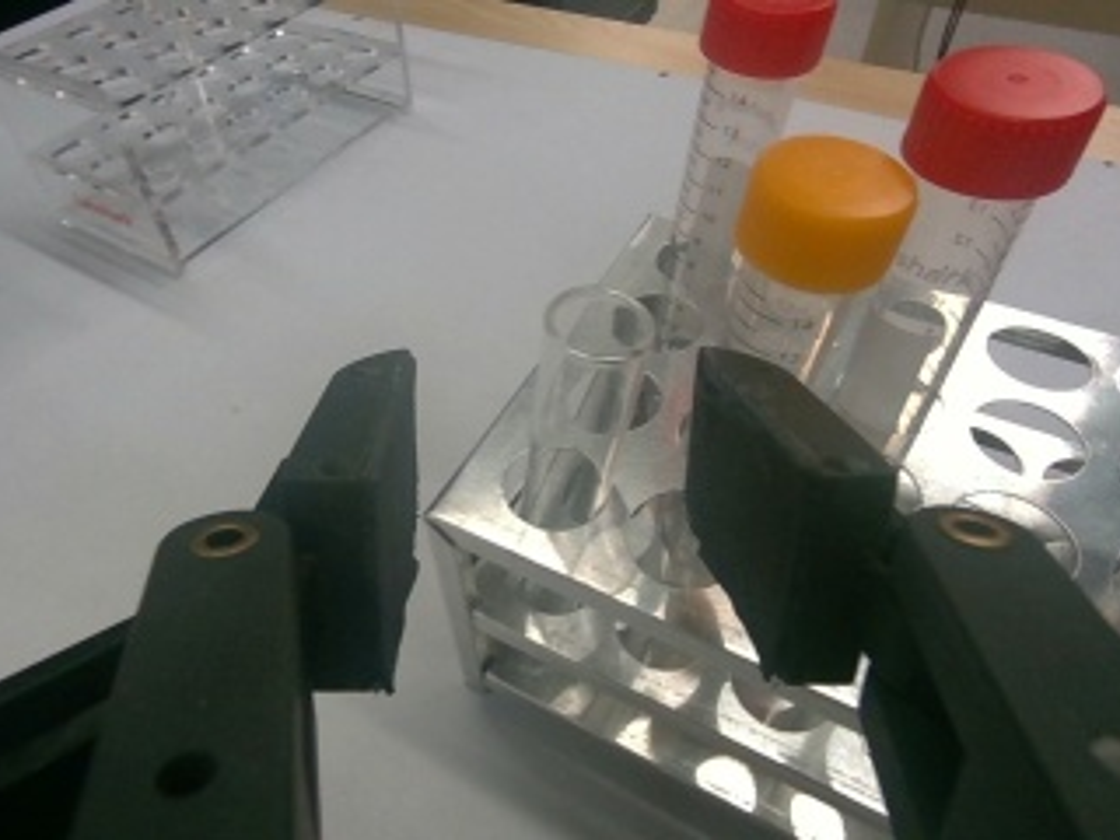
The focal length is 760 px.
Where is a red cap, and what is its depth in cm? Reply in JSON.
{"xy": [1009, 110], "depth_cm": 9.2}
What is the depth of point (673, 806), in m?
0.165
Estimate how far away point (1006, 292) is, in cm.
27.0
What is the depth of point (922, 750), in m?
0.067
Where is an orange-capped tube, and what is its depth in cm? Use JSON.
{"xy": [831, 190], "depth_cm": 9.4}
